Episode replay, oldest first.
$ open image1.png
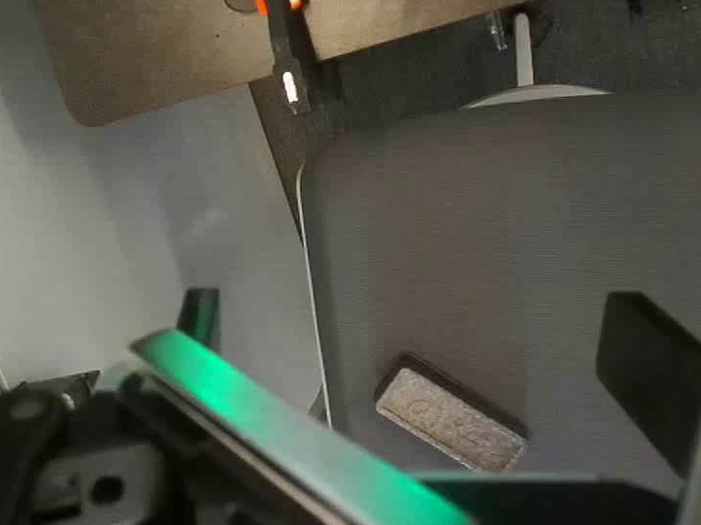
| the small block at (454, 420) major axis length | 13.3 centimeters |
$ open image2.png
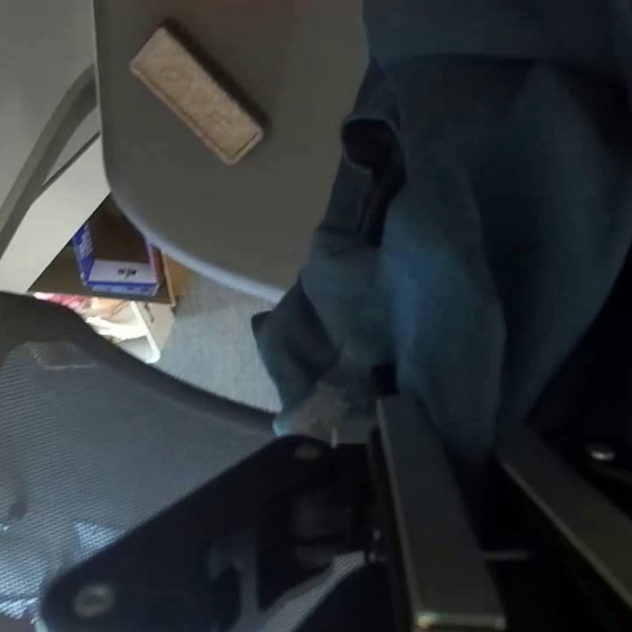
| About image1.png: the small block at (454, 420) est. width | 5.9 centimeters |
